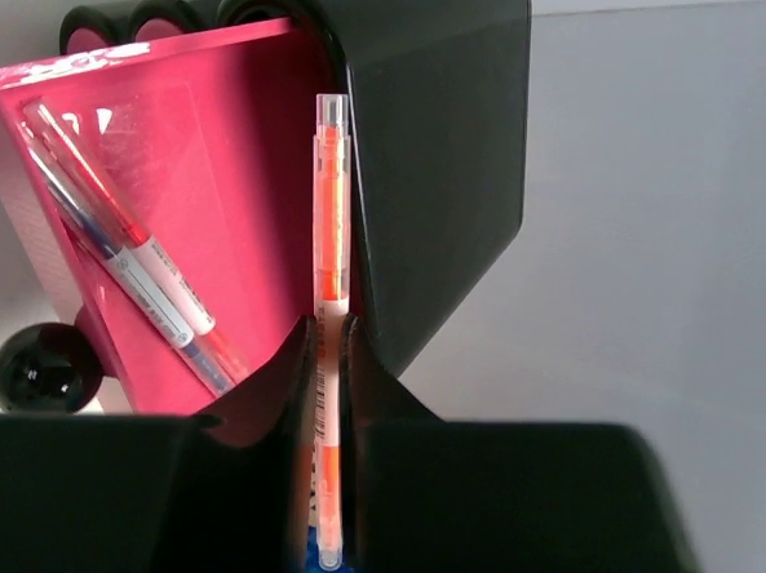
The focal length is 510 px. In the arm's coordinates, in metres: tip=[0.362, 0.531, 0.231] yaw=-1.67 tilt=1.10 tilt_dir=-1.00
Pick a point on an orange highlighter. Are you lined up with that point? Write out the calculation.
Orange highlighter: at (331, 189)
Where the gripper would land if it went straight down: (175, 284)
Gap right in the picture ≈ -0.004 m
Gap up in the picture ≈ 0.042 m
Picture right, in the arm's axes = (cos(yaw), sin(yaw)) = (cos(-1.67), sin(-1.67)) = (-0.099, -0.995)
Picture up, in the arm's axes = (-sin(yaw), cos(yaw)) = (0.995, -0.099)
Move = gap right × picture right + gap up × picture up = -0.004 × (-0.099, -0.995) + 0.042 × (0.995, -0.099) = (0.042, 0.000) m
Goal = tip + move = (0.362, 0.531) + (0.042, 0.000) = (0.404, 0.531) m
Distance to move = √(0.042² + 0.000²) = 0.042 m
Lined up (within 0.02 m)? 0.042 ≥ 0.02, so no
